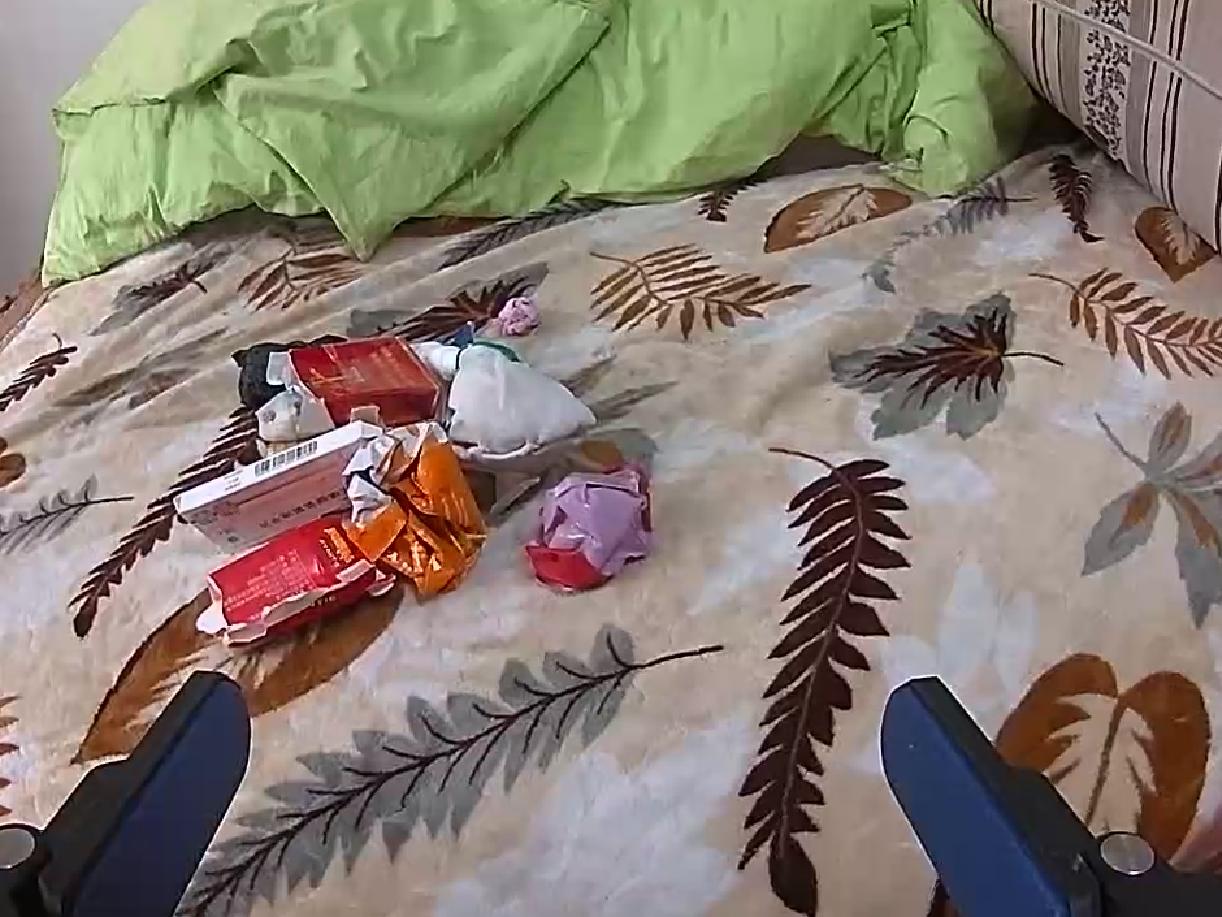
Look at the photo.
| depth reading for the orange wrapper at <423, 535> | 14.2 in. |
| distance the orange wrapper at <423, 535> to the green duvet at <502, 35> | 21.8 in. |
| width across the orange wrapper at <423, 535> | 2.2 in. |
